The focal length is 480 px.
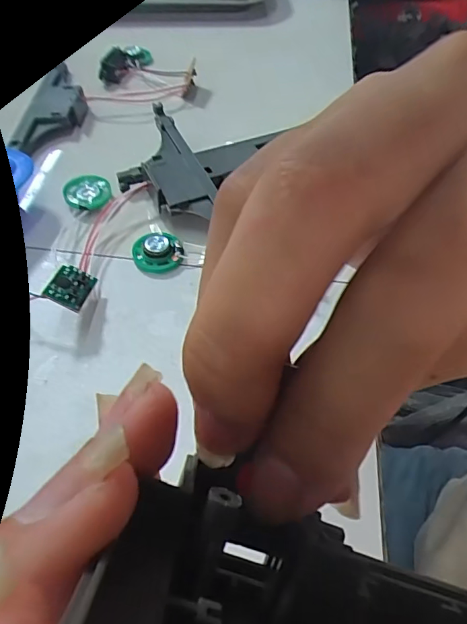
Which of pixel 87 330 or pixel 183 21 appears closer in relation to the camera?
pixel 87 330

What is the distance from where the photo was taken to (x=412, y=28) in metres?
0.892

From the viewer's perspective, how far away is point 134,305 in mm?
246

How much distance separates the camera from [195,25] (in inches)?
18.73

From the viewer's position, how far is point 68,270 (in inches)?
9.42

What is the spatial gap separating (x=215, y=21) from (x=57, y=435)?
1.395ft

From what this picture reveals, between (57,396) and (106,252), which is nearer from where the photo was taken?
(57,396)

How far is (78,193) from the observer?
293 mm

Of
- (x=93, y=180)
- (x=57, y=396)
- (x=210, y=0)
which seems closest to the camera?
(x=57, y=396)

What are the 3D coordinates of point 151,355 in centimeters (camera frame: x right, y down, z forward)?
(-3.8, 2.0, 22.8)

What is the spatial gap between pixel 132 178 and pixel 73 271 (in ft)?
0.279

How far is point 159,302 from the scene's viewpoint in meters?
0.248

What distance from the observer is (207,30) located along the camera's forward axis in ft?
1.571

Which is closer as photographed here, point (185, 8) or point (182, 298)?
point (182, 298)

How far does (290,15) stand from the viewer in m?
0.474

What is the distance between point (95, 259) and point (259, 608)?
21.3 cm

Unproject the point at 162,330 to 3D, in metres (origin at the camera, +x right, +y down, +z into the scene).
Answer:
(-0.035, 0.009, 0.237)

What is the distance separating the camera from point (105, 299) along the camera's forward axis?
249 mm

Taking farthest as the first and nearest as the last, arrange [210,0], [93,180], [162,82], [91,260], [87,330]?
1. [210,0]
2. [162,82]
3. [93,180]
4. [91,260]
5. [87,330]

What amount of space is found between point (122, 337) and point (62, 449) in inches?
2.30

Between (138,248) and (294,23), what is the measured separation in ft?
1.147

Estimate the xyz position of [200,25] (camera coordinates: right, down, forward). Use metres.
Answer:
(-0.032, -0.278, 0.472)
